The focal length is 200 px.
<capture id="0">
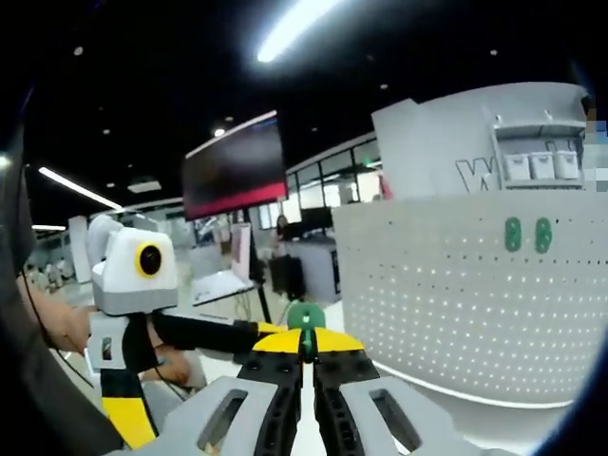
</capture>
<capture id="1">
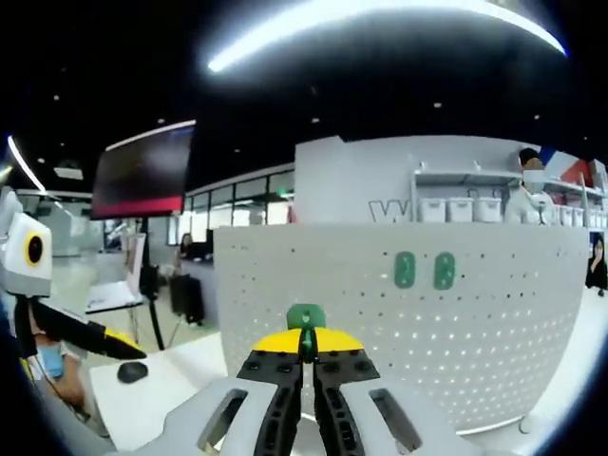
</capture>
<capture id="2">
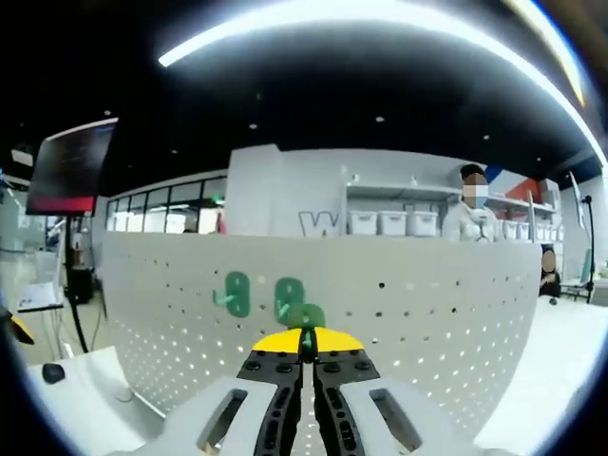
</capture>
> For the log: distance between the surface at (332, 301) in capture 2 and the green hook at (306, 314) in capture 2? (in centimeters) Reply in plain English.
The real-world distance between the surface at (332, 301) in capture 2 and the green hook at (306, 314) in capture 2 is approximately 4 centimetres.
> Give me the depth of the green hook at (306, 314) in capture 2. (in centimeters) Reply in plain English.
The camera's distance to the green hook at (306, 314) in capture 2 comes out to 12 centimetres.
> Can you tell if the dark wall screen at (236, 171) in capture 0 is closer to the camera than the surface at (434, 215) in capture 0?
No
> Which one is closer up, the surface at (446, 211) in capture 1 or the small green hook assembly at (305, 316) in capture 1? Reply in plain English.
From the camera's viewpoint, the closer of the surface at (446, 211) in capture 1 and the small green hook assembly at (305, 316) in capture 1 is the small green hook assembly at (305, 316) in capture 1.
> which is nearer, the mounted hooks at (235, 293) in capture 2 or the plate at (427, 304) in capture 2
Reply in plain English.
From the camera's viewpoint, the closer of the mounted hooks at (235, 293) in capture 2 and the plate at (427, 304) in capture 2 is the plate.
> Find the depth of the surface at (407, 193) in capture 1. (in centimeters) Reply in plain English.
Looking through the camera, the surface at (407, 193) in capture 1 is about 245 centimetres away.
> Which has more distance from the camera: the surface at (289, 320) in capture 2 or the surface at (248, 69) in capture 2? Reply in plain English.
Of the surface at (248, 69) in capture 2 and the surface at (289, 320) in capture 2, the one with the larger depth is the surface at (248, 69) in capture 2.
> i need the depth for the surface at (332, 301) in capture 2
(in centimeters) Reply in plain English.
By my estimate, the surface at (332, 301) in capture 2 is 16 centimetres from the camera.
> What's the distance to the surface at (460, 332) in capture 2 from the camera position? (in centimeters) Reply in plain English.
Seen from the camera, the surface at (460, 332) in capture 2 lies at a depth of 14 centimetres.
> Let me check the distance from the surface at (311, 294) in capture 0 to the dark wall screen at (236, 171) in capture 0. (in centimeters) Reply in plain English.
The dark wall screen at (236, 171) in capture 0 lies at a distance from the surface at (311, 294) in capture 0 of about 235 centimetres.
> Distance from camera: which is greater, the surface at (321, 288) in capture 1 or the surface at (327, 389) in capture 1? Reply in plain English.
Between the surface at (321, 288) in capture 1 and the surface at (327, 389) in capture 1, the one lying at greater depth is the surface at (321, 288) in capture 1.
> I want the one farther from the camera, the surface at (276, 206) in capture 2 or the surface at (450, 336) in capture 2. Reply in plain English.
Between the surface at (276, 206) in capture 2 and the surface at (450, 336) in capture 2, the greater distance from the camera belongs to the surface at (276, 206) in capture 2.
